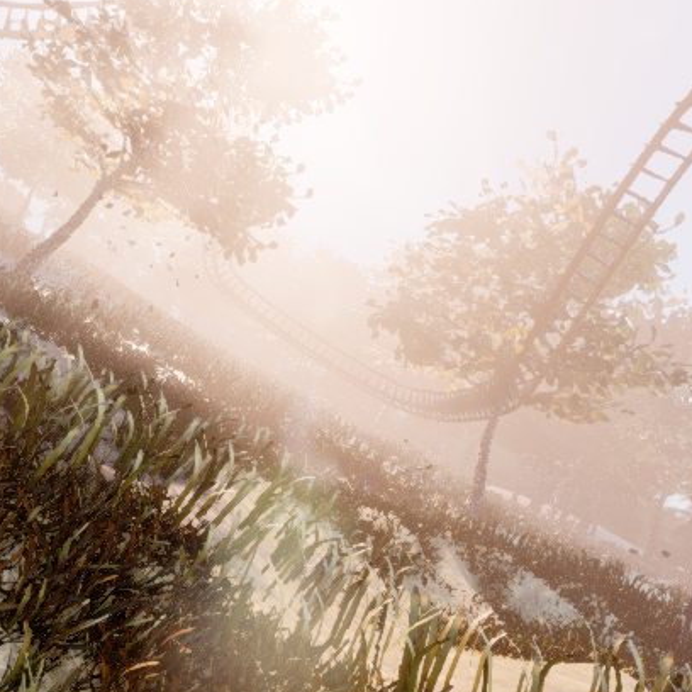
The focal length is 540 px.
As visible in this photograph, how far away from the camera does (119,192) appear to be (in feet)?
73.8

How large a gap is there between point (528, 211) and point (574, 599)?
19969 mm

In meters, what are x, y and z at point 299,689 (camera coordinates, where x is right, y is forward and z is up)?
(-0.37, 4.14, -2.66)

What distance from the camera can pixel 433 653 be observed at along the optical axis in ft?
16.3

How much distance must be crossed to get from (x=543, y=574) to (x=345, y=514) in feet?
21.8

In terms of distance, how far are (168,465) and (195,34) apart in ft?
60.1

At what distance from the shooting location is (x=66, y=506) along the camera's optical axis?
149 inches

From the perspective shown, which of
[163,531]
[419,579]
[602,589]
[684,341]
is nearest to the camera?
[163,531]

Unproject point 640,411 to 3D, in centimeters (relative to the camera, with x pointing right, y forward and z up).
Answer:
(3545, 6794, -796)

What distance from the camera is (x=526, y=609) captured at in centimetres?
1466

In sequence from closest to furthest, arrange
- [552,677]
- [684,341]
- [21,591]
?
1. [21,591]
2. [552,677]
3. [684,341]

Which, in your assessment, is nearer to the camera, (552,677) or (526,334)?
(552,677)

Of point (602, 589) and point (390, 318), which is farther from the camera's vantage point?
point (390, 318)

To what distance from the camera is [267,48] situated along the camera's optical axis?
21.3m

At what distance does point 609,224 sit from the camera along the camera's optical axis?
29.2 meters

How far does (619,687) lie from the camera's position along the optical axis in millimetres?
6143

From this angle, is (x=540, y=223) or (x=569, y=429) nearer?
(x=540, y=223)

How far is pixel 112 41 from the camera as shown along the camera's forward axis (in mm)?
16947

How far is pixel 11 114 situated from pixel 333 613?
64.8m

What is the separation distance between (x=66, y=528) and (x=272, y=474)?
8.47 metres

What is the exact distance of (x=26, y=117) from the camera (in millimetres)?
44903

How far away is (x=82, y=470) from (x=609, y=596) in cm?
1676

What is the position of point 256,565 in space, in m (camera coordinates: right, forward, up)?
(-1.25, 7.40, -3.04)
